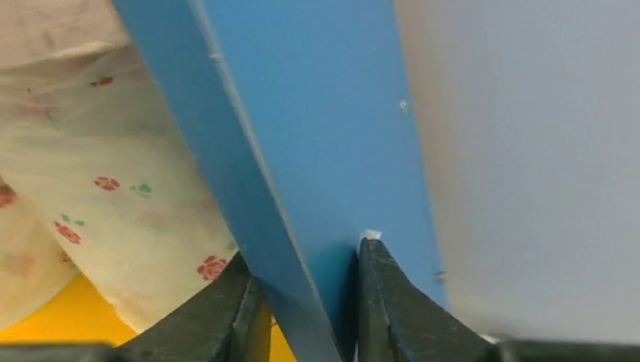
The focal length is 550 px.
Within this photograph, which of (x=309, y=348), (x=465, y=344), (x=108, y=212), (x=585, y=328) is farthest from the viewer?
(x=585, y=328)

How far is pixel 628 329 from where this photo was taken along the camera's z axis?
0.391m

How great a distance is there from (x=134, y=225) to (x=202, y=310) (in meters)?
0.069

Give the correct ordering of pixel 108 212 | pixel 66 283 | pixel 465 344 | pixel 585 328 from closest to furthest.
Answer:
pixel 465 344 → pixel 108 212 → pixel 66 283 → pixel 585 328

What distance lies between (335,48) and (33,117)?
0.243 ft

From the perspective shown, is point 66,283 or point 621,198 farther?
point 621,198

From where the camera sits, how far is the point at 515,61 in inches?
11.75

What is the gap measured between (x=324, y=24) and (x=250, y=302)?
0.068 meters

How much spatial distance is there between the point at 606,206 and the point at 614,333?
12.7 centimetres

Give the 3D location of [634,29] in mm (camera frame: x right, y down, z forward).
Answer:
(150, -72, 258)

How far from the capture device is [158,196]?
0.146m

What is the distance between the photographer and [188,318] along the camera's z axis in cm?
9.0

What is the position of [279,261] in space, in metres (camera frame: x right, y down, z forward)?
(-0.008, 0.015, 0.104)

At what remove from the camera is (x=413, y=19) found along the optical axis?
1.017 ft

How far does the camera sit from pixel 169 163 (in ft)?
0.456

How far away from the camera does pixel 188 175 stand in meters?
0.144

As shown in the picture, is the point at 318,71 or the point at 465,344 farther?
the point at 318,71

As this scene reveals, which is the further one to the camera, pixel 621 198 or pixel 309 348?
pixel 621 198

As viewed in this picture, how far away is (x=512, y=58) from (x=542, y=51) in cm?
1.7

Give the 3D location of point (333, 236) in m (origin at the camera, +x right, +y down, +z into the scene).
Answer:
(0.003, 0.012, 0.122)

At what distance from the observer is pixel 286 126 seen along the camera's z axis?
10.0cm

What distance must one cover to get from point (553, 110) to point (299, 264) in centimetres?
25.1

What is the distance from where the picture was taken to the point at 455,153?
360 millimetres
